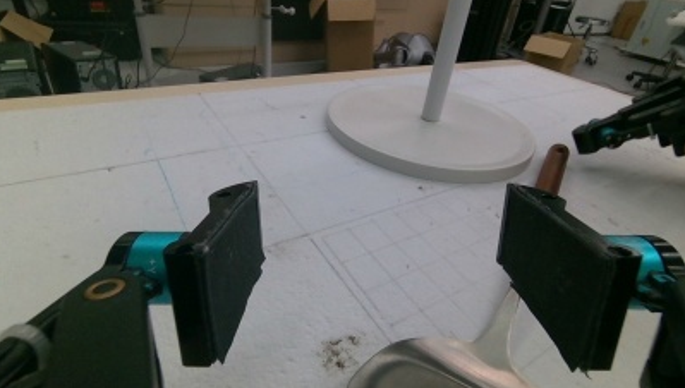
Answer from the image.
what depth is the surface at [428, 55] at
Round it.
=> 100 in
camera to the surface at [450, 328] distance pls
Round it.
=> 7 in
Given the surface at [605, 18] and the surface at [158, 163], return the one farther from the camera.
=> the surface at [605, 18]
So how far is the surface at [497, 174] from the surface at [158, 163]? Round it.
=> 11 in
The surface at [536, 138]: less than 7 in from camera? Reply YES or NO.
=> NO
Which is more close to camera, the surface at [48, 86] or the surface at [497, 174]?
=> the surface at [497, 174]
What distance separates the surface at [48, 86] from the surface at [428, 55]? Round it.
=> 84 in
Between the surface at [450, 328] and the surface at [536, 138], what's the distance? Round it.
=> 12 in
